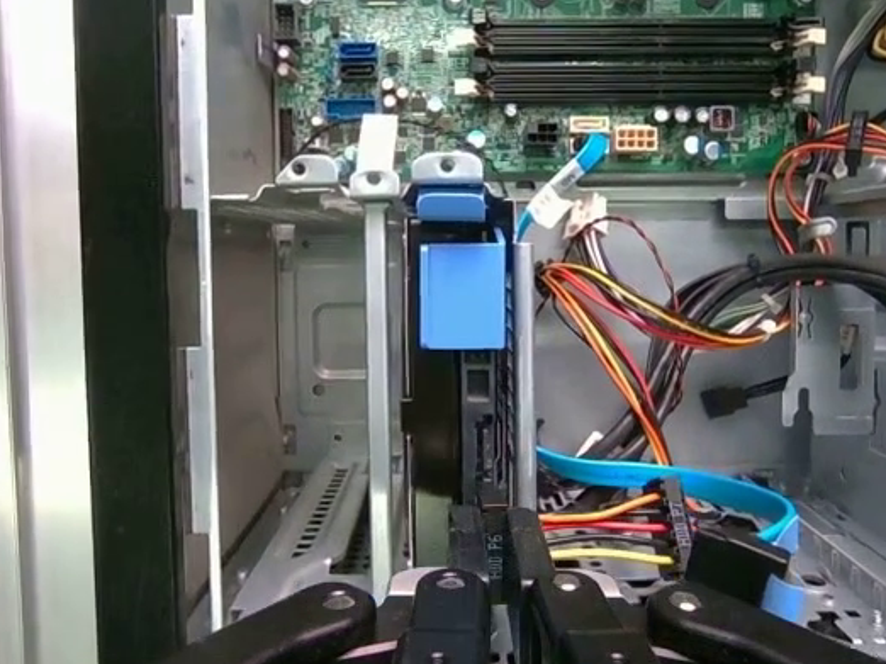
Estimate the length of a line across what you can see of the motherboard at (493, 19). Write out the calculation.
Real span ~ 23.8 cm
Edges: (274, 19), (808, 19)
Apparent span = 808 - 274 = 534 px
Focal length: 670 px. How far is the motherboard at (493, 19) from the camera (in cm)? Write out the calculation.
Depth = focal length * real span / apparent span = 670 * 23.8 / 534 = 29.9 cm
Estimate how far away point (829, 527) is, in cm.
28.3
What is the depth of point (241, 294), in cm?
26.6
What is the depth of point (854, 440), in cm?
28.2
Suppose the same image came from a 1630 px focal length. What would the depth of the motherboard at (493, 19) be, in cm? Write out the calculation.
Depth = focal length * real span / apparent span = 1630 * 23.8 / 534 = 72.6 cm
